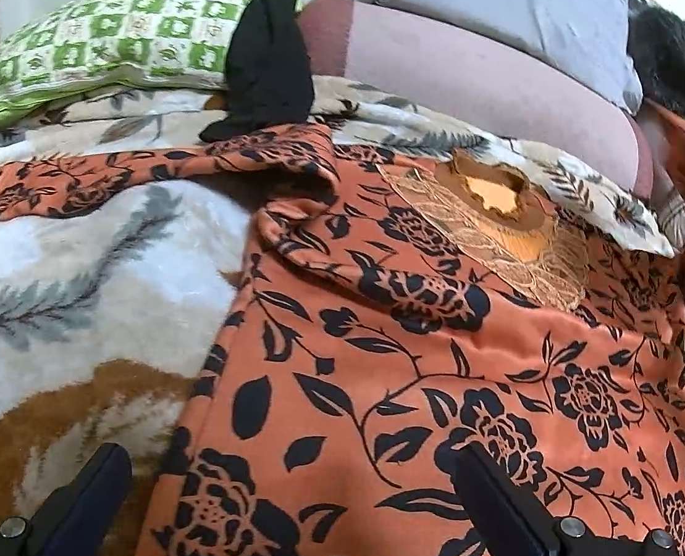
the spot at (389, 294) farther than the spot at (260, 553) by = 11.1 cm
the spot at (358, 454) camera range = 15.7 cm
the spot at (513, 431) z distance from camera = 18.3 cm
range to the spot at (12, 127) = 35.7 cm
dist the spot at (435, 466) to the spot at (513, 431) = 5.8 cm
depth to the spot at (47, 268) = 20.2 cm
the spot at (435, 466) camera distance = 15.9 cm
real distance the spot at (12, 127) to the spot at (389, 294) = 56.1 cm
